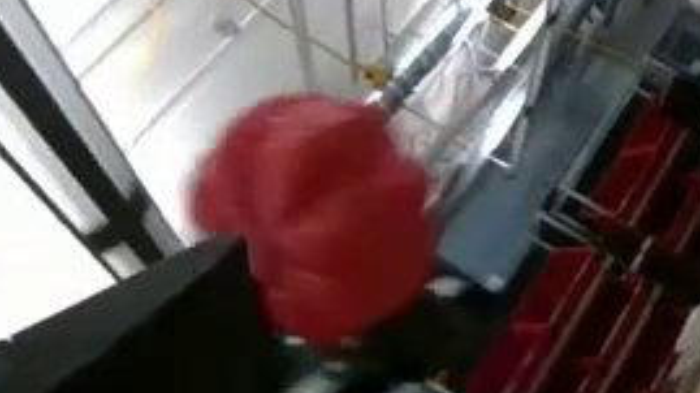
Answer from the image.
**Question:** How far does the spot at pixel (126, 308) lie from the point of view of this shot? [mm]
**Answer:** 86 millimetres

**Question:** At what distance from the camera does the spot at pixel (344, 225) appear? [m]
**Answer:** 0.270 metres

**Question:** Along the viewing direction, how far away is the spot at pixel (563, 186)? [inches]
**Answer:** 200.4 inches

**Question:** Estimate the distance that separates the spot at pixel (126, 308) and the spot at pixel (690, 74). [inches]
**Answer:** 205.6 inches

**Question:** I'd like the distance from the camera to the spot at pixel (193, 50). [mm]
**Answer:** 3451 millimetres

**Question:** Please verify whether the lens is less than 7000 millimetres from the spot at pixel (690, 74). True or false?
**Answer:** true

